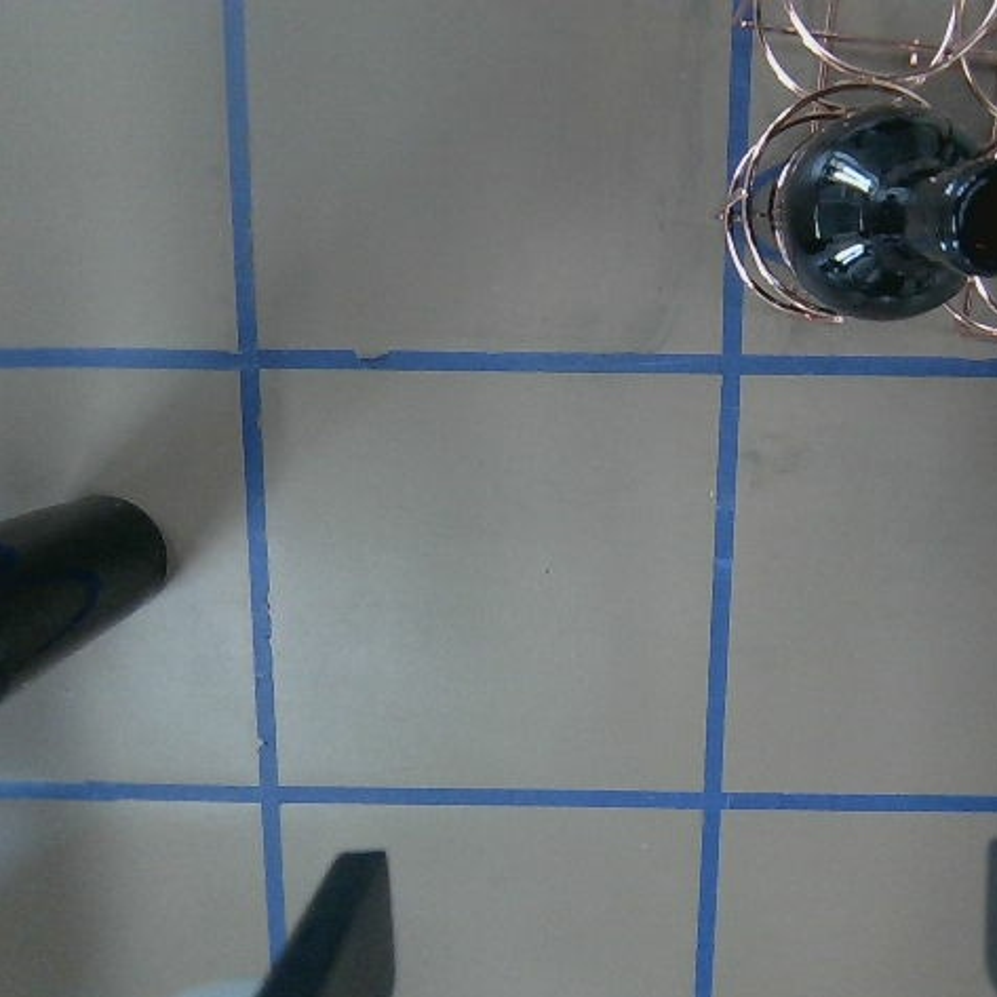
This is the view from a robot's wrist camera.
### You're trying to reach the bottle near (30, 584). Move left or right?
left

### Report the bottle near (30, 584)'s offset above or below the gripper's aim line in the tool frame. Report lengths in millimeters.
4 up

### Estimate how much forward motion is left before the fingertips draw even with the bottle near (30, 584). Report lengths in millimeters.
241

